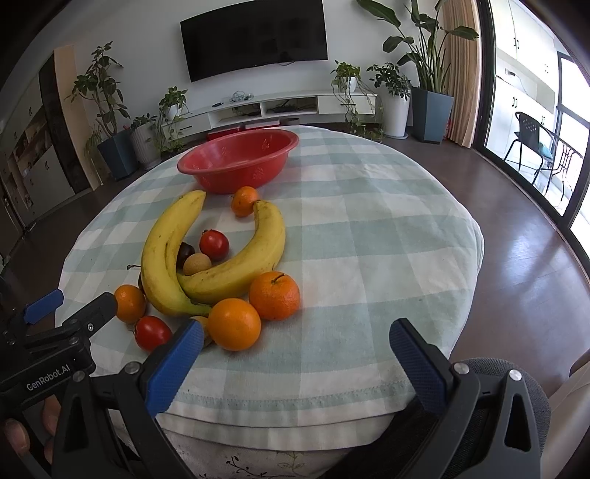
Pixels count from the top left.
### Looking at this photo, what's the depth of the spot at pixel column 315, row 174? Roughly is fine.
336 mm.

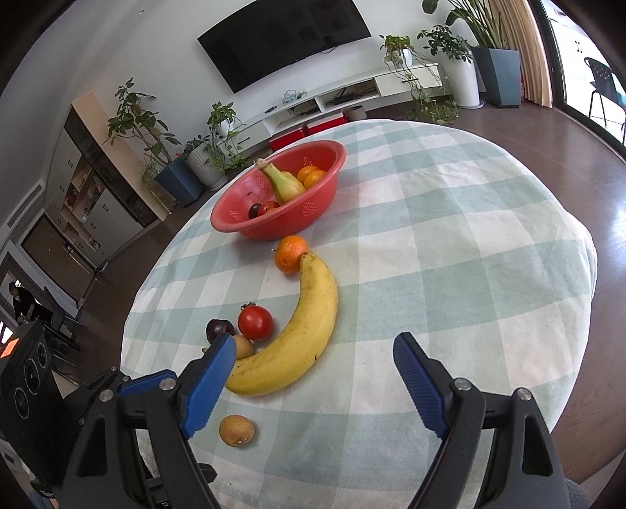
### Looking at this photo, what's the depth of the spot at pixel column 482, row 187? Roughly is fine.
202 mm.

